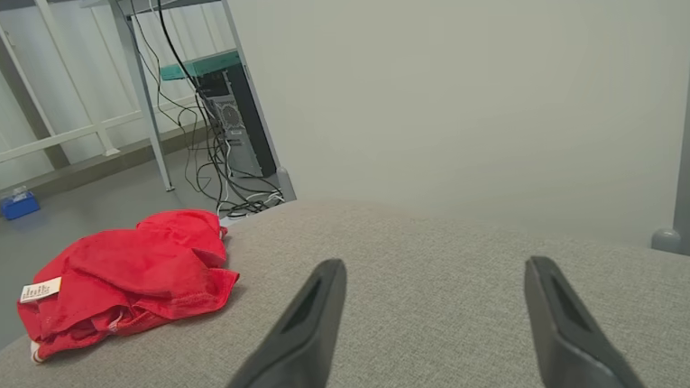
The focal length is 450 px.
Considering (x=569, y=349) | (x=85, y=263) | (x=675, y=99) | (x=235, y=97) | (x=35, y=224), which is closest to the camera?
(x=569, y=349)

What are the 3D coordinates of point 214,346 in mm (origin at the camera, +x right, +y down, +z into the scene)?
(-101, 120, 361)

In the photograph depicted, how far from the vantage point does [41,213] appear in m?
2.20

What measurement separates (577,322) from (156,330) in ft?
1.32

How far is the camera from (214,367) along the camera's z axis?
1.107ft

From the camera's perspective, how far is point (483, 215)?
81.4cm

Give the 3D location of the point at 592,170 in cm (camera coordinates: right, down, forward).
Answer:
(36.9, -3.7, 62.5)

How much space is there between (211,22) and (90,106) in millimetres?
744

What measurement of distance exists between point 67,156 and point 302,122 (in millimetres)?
1839

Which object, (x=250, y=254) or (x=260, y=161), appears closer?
(x=250, y=254)

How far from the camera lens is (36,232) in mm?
1982

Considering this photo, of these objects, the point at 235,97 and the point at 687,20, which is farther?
the point at 235,97

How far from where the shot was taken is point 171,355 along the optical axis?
0.37 meters

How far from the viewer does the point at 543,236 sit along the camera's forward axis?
42.4cm

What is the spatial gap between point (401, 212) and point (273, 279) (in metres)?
0.18

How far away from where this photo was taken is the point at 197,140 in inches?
106.16

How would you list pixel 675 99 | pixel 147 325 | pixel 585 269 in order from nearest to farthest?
1. pixel 585 269
2. pixel 147 325
3. pixel 675 99

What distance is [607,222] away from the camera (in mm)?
637

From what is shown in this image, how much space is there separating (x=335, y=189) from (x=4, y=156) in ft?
6.26

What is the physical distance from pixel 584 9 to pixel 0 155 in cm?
255.6

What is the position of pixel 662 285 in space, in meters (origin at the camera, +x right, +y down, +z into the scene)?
(0.239, 0.069, 0.297)

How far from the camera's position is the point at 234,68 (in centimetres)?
181.4

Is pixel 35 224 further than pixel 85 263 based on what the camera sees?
Yes
